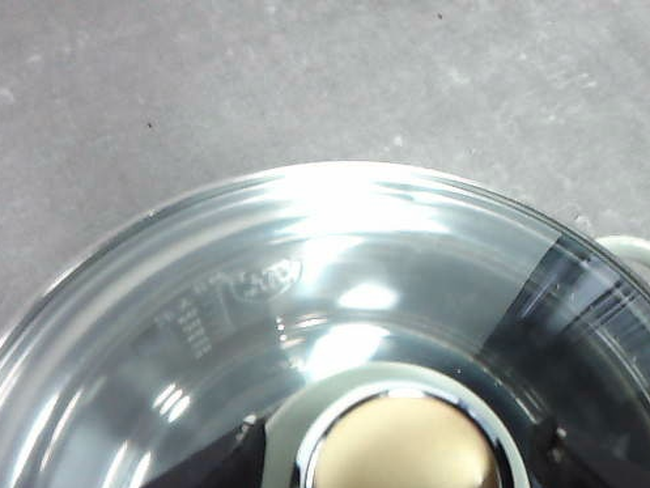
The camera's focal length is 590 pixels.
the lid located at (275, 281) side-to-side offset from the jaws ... 4.8 cm left
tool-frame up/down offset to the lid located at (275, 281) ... 0.3 cm up
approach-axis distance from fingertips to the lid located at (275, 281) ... 10.5 cm
